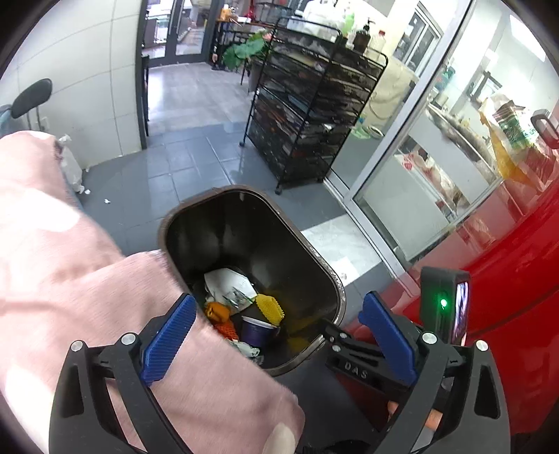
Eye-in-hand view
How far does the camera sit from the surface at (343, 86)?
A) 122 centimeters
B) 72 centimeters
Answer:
B)
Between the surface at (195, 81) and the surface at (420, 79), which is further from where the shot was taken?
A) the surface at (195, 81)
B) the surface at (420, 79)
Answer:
A)
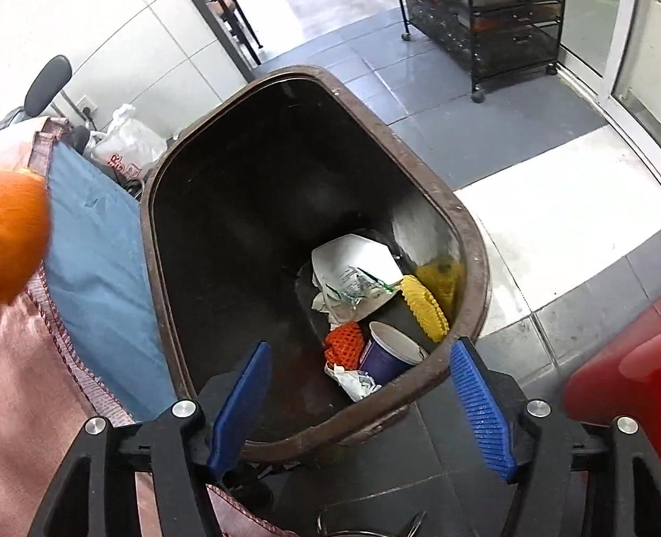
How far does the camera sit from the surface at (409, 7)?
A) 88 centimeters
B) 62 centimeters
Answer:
A)
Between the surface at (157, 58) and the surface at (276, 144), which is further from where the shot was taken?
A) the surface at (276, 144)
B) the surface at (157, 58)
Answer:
B)
